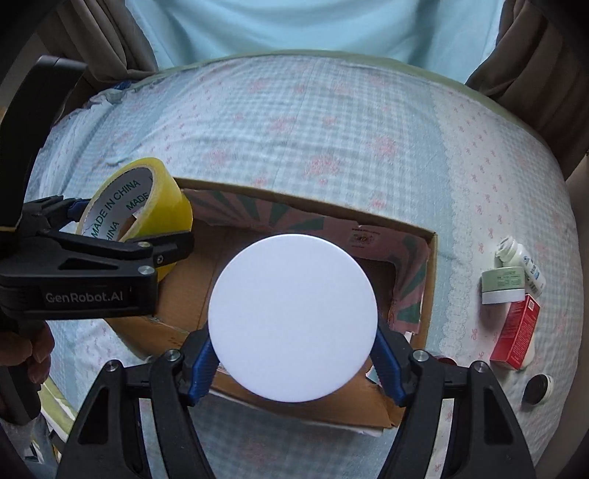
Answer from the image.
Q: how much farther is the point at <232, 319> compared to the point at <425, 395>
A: That's about 3.0 centimetres.
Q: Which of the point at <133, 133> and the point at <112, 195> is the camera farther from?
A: The point at <133, 133> is the farther one.
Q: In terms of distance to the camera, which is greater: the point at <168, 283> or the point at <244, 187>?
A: The point at <168, 283>, by depth.
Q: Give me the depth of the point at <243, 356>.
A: I'd say 7.9 centimetres.
